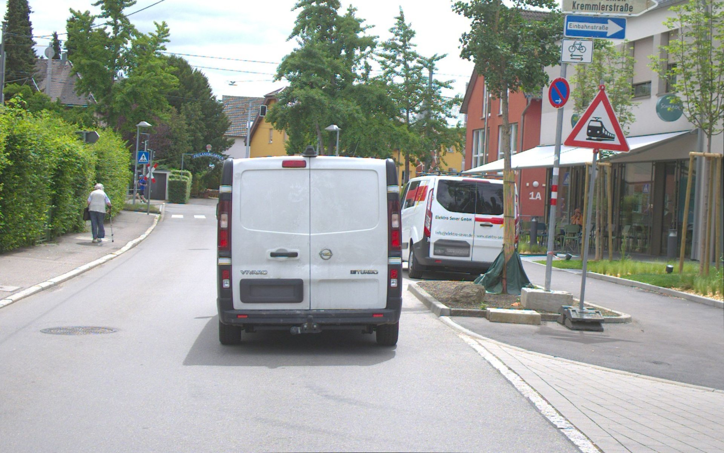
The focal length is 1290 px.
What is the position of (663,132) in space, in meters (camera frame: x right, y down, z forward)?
(8.50, -2.48, 36.11)

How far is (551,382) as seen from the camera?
11.2 meters

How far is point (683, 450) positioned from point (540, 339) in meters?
6.14

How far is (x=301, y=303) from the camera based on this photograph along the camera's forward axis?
40.3 feet

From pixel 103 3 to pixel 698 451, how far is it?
194ft

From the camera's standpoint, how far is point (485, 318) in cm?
1621

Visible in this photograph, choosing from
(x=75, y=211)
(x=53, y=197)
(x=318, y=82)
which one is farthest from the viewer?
(x=318, y=82)

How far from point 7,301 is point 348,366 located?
22.5ft

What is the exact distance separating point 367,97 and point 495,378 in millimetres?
53933

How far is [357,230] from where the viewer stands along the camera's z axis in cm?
1231

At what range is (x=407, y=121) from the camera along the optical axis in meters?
67.7

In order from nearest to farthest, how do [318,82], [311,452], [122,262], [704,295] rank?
[311,452] < [704,295] < [122,262] < [318,82]

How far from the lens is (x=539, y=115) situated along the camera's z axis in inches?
2148

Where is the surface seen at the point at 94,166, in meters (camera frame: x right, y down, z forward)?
(-7.03, -1.46, 34.22)

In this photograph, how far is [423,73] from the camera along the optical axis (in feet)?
238

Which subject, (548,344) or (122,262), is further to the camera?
(122,262)

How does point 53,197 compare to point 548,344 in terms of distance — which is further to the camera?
point 53,197

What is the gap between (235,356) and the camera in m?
12.6

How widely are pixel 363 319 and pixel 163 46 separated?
56498 millimetres

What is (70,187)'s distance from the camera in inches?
1283

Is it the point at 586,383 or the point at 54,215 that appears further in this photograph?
the point at 54,215

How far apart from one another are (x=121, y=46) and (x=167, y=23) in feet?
13.7

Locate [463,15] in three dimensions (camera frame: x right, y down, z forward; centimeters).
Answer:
(156, -308, 1941)
